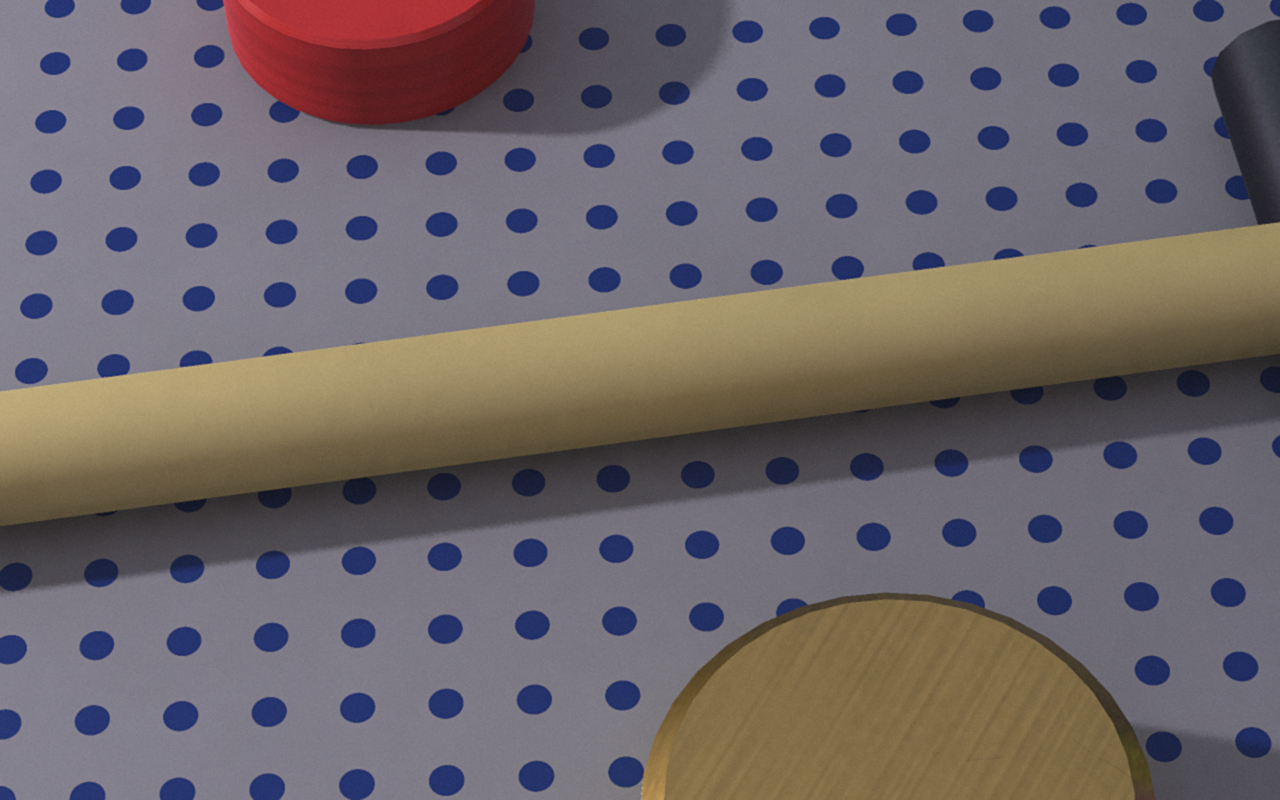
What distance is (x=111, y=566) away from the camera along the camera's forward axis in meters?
0.65

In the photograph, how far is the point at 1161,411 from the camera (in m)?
0.67

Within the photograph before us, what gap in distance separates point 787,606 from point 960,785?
0.07 meters

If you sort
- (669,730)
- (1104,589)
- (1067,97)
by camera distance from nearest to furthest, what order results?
1. (669,730)
2. (1104,589)
3. (1067,97)

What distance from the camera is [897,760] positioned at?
0.58 metres

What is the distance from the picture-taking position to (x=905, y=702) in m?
0.59

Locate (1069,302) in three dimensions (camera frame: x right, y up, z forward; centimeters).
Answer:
(7.9, 1.8, 65.1)

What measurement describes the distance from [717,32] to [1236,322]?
13.4 centimetres

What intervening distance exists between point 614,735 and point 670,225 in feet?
0.38

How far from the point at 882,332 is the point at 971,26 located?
0.337ft

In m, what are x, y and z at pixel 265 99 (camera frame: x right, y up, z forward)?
(-0.076, 0.061, 0.717)

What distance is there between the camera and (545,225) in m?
0.70

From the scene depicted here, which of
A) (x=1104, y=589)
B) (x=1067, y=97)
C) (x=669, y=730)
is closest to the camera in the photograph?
(x=669, y=730)

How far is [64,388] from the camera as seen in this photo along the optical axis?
645mm

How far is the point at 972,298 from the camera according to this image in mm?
650

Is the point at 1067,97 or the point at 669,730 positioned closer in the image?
the point at 669,730

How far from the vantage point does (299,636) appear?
0.64 meters

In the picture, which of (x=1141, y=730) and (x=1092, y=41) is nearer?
(x=1141, y=730)

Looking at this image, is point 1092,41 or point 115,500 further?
point 1092,41

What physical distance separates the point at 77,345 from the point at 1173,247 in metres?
0.21

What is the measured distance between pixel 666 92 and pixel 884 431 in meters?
0.10

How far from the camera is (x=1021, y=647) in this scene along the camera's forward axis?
1.948 feet

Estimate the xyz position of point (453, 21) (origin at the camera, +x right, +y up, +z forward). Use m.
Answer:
(-0.037, 0.075, 0.695)
